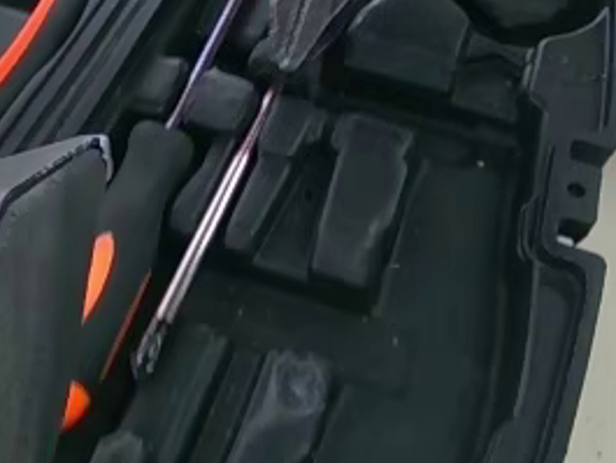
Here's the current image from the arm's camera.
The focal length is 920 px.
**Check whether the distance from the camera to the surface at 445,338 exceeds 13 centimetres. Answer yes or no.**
yes

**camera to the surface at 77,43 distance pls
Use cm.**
roughly 26.1 centimetres

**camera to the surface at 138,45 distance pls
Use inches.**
roughly 10.4 inches

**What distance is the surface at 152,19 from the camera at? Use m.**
roughly 0.269 metres

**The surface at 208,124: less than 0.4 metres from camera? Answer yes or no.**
yes

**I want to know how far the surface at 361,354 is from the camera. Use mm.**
roughly 235 millimetres

